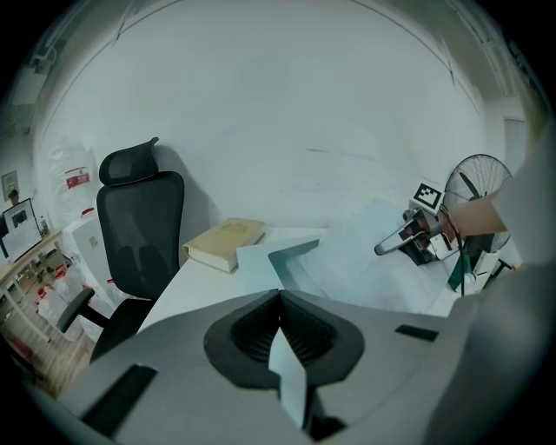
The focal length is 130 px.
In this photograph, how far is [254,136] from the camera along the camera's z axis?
0.44 m

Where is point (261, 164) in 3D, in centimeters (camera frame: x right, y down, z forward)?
(-6.2, -22.8, 48.5)

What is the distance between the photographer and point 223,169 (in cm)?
48.2

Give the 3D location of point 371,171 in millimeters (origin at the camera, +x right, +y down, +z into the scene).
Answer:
(430, -237, 508)

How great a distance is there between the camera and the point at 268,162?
0.48 meters

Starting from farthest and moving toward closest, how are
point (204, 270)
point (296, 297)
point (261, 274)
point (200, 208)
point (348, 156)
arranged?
point (200, 208), point (348, 156), point (204, 270), point (261, 274), point (296, 297)

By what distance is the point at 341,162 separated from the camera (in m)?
0.49

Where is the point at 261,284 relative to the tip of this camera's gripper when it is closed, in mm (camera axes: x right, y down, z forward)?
(-35, 50, 99)

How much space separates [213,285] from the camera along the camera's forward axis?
10.60 inches

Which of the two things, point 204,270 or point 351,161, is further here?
point 351,161

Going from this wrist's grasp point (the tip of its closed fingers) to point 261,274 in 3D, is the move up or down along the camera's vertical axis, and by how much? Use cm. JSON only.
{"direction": "down", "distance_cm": 3.9}

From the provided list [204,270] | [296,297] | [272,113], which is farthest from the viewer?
[272,113]

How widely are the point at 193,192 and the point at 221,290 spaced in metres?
0.45

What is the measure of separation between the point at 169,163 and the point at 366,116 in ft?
2.85

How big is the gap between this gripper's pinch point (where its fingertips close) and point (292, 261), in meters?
0.23

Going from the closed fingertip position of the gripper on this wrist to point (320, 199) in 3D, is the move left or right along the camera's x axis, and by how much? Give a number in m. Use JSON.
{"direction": "right", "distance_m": 0.174}

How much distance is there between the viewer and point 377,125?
1.381ft

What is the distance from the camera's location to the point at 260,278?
0.720 feet

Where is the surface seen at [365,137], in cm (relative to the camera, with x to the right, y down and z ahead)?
(37.7, -37.0, 44.7)

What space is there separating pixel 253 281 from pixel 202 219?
47.2 centimetres

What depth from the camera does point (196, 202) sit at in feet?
1.72

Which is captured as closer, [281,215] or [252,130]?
[252,130]

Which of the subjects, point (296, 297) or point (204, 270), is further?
point (204, 270)

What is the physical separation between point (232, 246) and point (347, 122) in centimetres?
62.7

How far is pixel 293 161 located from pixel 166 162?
54.9 cm

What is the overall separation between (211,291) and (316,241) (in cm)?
29.7

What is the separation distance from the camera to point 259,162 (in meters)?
0.48
